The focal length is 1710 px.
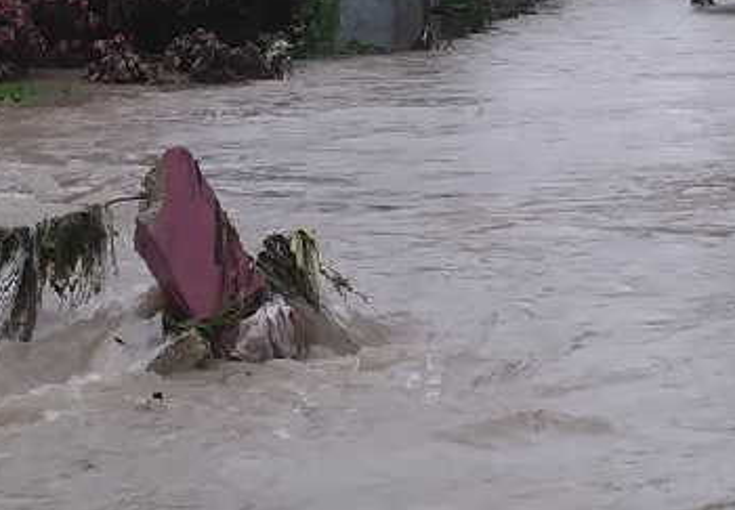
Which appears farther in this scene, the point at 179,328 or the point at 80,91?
the point at 80,91

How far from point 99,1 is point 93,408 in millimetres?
15261

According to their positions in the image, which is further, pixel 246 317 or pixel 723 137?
pixel 723 137

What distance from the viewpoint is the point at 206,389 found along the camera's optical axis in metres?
5.96

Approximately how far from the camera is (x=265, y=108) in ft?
55.0

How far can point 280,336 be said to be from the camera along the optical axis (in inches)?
250

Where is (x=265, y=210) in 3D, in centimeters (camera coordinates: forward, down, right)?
(1022, -26, -61)

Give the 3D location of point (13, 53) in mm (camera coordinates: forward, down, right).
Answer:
(18984, -2267, -3983)

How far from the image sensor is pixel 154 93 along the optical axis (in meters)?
18.2

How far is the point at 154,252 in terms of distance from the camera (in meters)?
6.24

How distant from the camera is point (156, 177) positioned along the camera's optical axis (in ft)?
20.6

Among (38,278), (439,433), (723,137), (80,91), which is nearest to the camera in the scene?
(439,433)

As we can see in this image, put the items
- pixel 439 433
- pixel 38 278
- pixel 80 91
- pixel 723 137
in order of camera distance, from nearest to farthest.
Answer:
pixel 439 433 → pixel 38 278 → pixel 723 137 → pixel 80 91

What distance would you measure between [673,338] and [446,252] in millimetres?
2111

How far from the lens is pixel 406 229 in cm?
945

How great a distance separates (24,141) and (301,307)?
25.8 ft

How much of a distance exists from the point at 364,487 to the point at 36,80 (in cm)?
1496

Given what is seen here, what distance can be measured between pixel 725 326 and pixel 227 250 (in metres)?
2.08

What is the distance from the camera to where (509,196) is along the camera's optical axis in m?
10.7

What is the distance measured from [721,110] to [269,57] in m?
5.90

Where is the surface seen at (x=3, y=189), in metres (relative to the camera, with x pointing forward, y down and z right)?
(11.08, -0.42, -2.39)

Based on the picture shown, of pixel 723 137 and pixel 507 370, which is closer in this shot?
pixel 507 370

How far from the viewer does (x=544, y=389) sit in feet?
19.9
